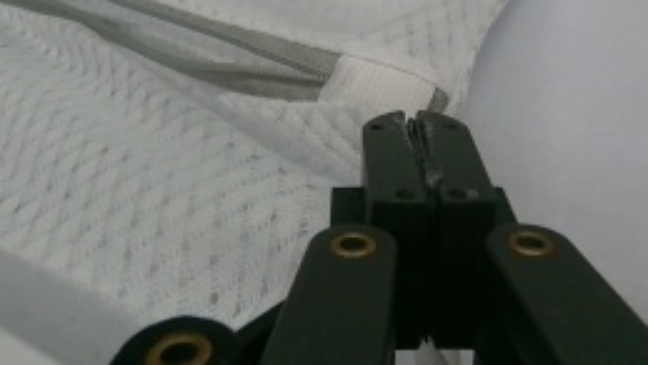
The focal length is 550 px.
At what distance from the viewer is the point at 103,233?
15.0cm

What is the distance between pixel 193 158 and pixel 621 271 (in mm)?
123

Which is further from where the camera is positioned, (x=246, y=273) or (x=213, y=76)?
(x=213, y=76)

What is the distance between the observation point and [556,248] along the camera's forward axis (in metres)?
0.069

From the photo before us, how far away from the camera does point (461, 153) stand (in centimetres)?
9.0

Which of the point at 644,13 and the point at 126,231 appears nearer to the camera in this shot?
the point at 126,231

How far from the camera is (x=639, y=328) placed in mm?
55

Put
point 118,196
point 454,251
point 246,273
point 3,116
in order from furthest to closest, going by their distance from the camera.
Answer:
point 3,116, point 118,196, point 246,273, point 454,251

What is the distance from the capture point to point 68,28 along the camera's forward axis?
8.05 inches

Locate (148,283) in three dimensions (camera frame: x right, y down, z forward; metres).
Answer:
(-0.041, 0.024, 0.137)

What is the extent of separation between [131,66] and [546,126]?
0.460 feet

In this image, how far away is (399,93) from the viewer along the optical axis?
156 millimetres

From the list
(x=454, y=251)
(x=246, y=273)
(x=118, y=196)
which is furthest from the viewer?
(x=118, y=196)

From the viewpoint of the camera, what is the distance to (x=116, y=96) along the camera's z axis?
18.2 cm

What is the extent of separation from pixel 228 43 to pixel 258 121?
0.047m

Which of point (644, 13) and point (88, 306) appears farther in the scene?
point (644, 13)

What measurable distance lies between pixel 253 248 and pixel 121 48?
108 mm

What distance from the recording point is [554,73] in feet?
0.600

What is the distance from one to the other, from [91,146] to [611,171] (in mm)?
158

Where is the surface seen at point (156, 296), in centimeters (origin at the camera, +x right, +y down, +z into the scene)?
(-3.9, 2.6, 13.4)

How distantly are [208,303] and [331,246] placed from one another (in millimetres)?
65

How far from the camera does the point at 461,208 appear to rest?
0.252 ft

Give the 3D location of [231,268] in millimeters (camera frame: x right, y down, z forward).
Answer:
(-21, 20, 134)
